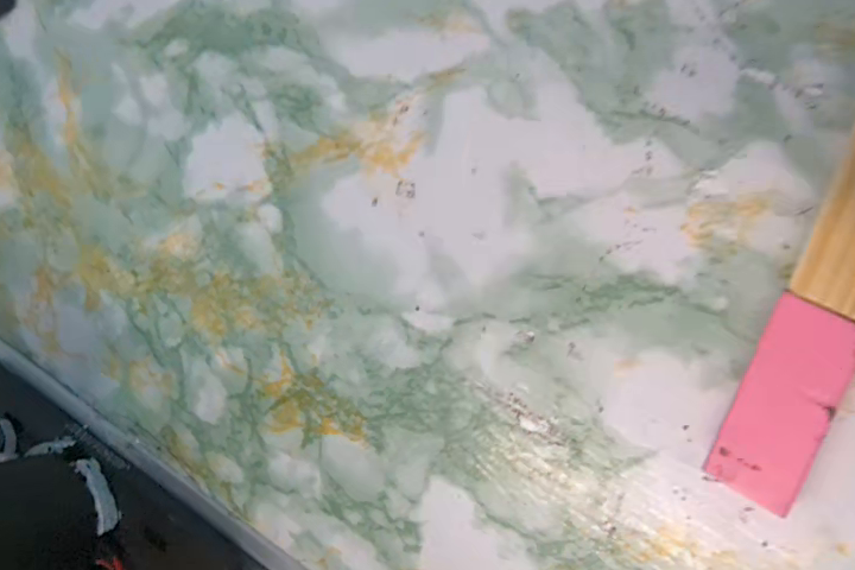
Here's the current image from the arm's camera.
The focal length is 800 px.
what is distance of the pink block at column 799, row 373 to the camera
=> 24.3 cm
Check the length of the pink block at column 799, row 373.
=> 5.9 cm
